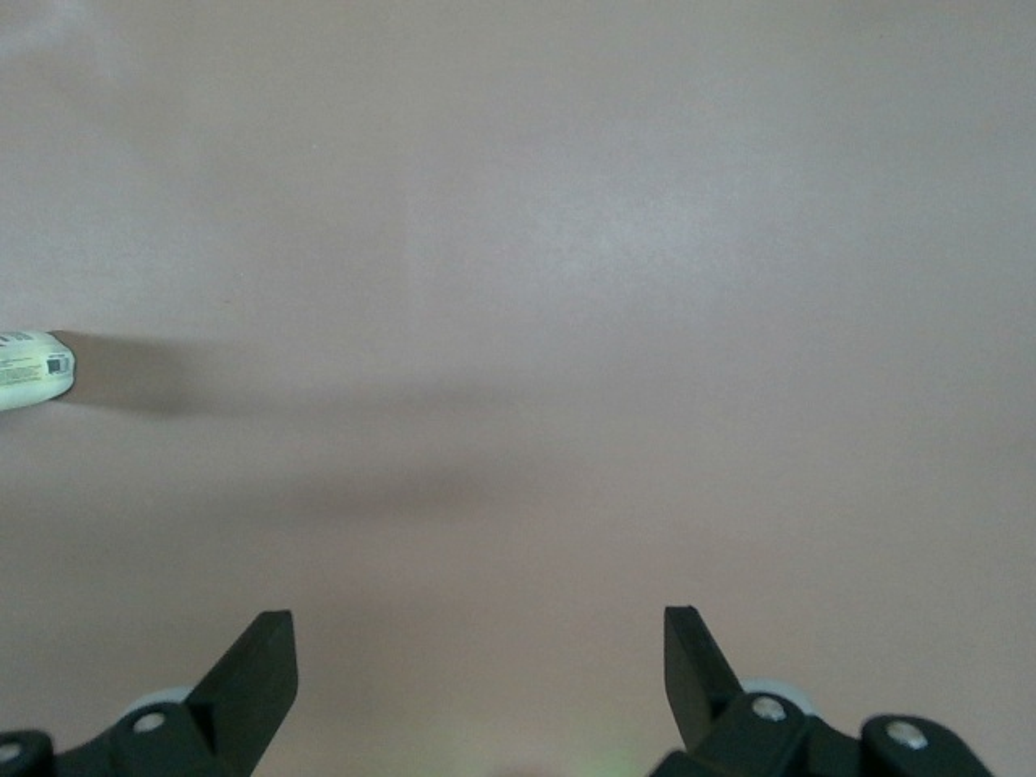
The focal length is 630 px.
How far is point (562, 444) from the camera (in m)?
0.658
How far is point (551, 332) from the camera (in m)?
0.640
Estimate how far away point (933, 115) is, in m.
0.602
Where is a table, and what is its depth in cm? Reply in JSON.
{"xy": [648, 243], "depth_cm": 62.5}
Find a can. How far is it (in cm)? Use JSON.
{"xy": [33, 369], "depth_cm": 59.0}
